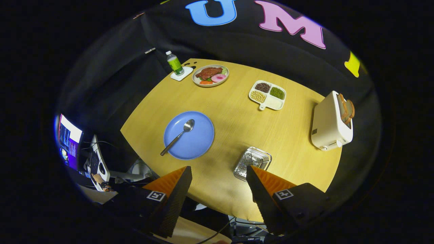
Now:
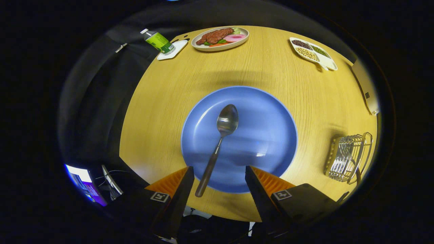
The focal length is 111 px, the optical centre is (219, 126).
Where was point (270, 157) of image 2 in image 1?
[198, 147]
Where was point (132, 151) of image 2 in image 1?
[133, 130]
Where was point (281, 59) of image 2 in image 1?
[235, 99]
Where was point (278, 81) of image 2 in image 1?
[222, 113]
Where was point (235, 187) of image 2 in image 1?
[178, 157]
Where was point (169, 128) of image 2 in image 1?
[161, 123]
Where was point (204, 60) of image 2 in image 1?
[194, 91]
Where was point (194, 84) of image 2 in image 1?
[182, 104]
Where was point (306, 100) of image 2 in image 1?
[233, 126]
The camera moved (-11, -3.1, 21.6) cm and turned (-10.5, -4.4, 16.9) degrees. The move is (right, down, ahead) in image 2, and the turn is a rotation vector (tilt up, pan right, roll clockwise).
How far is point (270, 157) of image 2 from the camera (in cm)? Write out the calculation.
Match in image 1: (198, 147)
Lens distortion: too large to triangulate
Depth: about 16.5 cm
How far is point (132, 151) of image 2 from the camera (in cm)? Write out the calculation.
Match in image 1: (133, 130)
Lens distortion: too large to triangulate
Depth: about 28.1 cm
